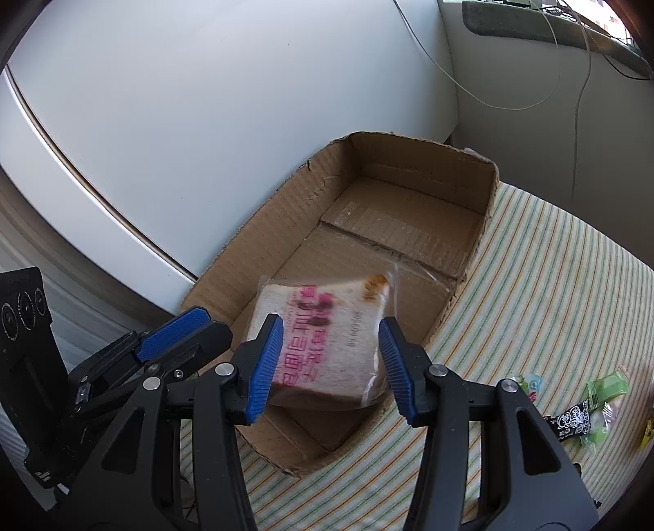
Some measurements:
Prompt: Which is farther out, pixel x=426, y=109 or pixel x=280, y=189?
Response: pixel x=426, y=109

Prompt: What depth does the camera see pixel x=142, y=388 at?
Response: 57 millimetres

Prompt: Let me know the depth of pixel x=413, y=61.
Response: 294 millimetres

Prompt: the depth at pixel x=512, y=263?
Response: 170 millimetres

Prompt: Find which of pixel x=491, y=155 and pixel x=331, y=402 lies farther from the camera.
Response: pixel x=491, y=155

Prompt: Based on this photo, what's the distance between pixel x=331, y=402 and pixel x=142, y=388?
Response: 100 millimetres

